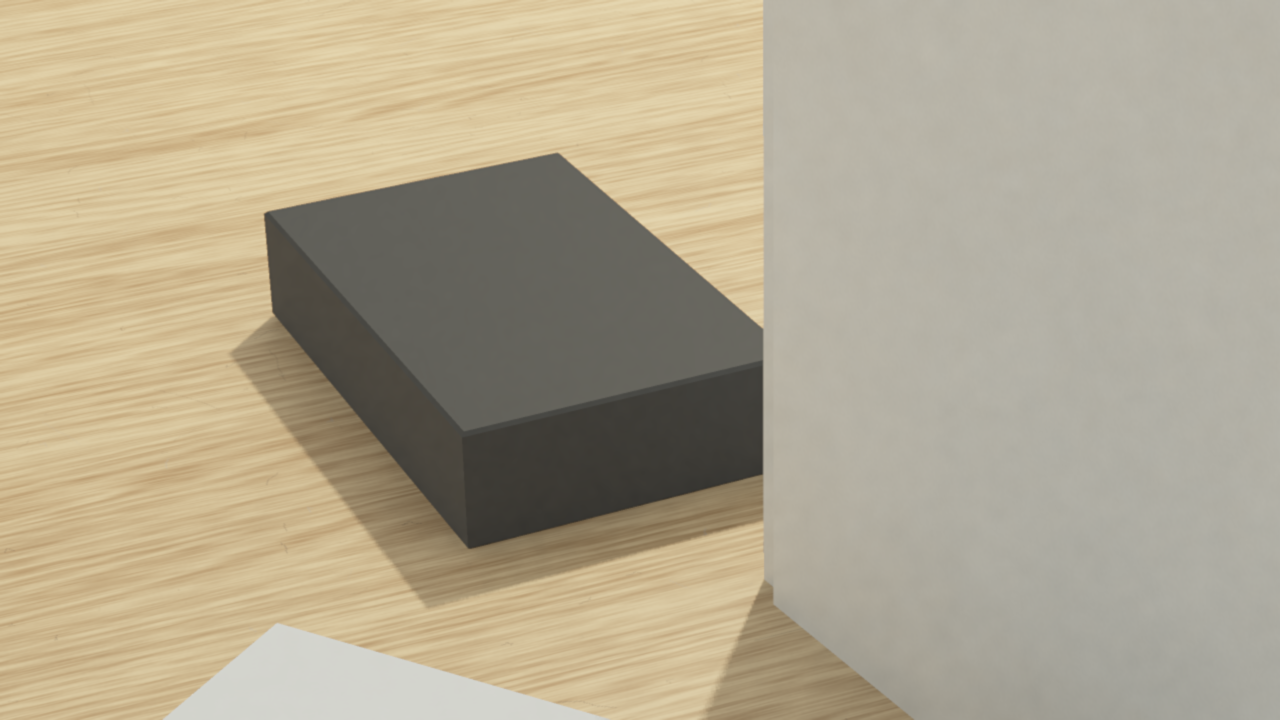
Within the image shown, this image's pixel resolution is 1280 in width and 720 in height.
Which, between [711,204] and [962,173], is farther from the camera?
[711,204]

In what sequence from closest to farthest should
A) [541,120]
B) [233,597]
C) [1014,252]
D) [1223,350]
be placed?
1. [1223,350]
2. [1014,252]
3. [233,597]
4. [541,120]

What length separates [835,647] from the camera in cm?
55.3

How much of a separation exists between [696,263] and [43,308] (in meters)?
0.156

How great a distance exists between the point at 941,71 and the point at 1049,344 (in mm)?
48

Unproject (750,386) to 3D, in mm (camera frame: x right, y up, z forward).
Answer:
(23, -5, 604)

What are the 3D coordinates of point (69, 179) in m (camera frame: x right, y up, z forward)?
(-0.149, 0.047, 0.762)

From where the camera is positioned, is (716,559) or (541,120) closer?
(716,559)

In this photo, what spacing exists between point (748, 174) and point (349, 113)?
11.7 centimetres

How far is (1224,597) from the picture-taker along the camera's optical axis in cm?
44.4

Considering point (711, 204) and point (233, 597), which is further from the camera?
point (711, 204)

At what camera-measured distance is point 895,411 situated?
0.513 m

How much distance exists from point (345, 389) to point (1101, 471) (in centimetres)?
22.9

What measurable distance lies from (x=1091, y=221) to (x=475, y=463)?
0.567 feet

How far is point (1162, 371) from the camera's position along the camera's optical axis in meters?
0.443

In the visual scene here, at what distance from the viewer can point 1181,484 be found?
0.446 meters

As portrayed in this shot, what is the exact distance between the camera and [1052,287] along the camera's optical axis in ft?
1.518

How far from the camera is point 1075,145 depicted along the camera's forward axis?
0.448 m

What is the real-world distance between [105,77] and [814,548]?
1.149ft

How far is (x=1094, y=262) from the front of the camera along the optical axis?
0.451 meters

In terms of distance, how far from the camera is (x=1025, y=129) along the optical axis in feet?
1.503

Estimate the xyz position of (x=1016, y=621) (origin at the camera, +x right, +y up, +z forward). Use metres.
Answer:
(0.064, -0.044, 0.496)

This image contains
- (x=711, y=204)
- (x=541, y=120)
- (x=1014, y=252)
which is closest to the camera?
(x=1014, y=252)
